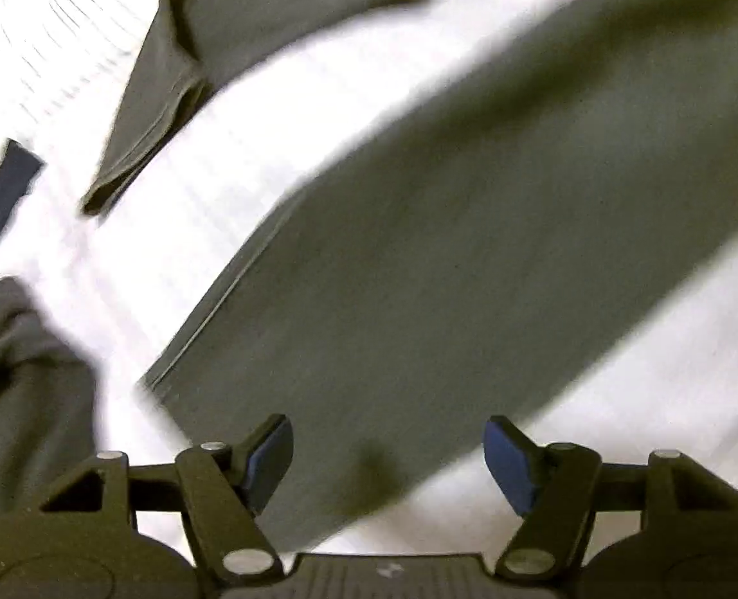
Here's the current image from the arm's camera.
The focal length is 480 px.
### In this photo, does pixel (494, 179) lie less than 0.1 meters from the point the shot was taken from?
[A] No [B] Yes
A

### Camera-to-dark grey-green garment at (431, 232) range?
[A] 0.510 meters [B] 0.059 meters [C] 0.248 meters [D] 0.120 meters
C

### Depth ordering question: the white bed cover at (688, 361) in front of the dark crumpled garment at (13, 348) relative to the camera?
[A] Yes [B] No
A

### What distance is pixel (683, 153) from the camera at?
[A] 0.192 meters [B] 0.120 meters [C] 0.075 meters
A

### What's the z-distance of pixel (177, 421) from the camera?
[A] 0.651 meters [B] 0.065 meters [C] 0.140 meters [D] 0.302 meters
D

### At what distance from the camera does pixel (359, 267) appear?
[A] 0.263 meters [B] 0.130 meters [C] 0.064 meters [D] 0.533 meters
A

### 0.57 meters: is pixel (427, 407) farther than that from the camera?
[A] Yes [B] No
B

### how far the dark crumpled garment at (13, 348) from the white bed cover at (688, 361)
[A] 0.828 meters [B] 0.455 meters [C] 0.250 meters
B

